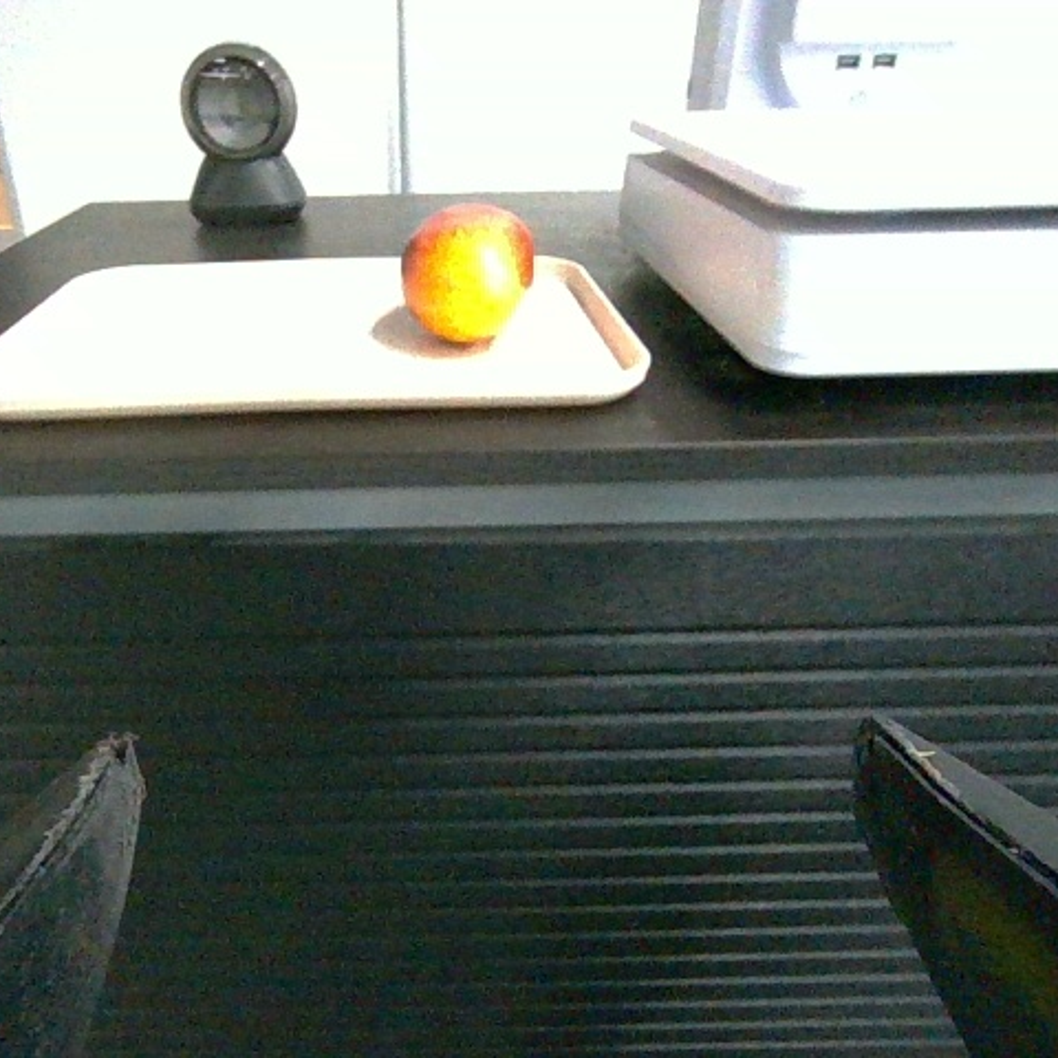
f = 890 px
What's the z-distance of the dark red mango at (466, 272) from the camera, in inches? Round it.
16
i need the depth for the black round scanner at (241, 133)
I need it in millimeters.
715
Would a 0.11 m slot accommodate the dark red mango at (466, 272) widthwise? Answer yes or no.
yes
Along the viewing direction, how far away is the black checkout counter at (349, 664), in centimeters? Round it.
38
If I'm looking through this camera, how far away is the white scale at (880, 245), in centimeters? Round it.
32
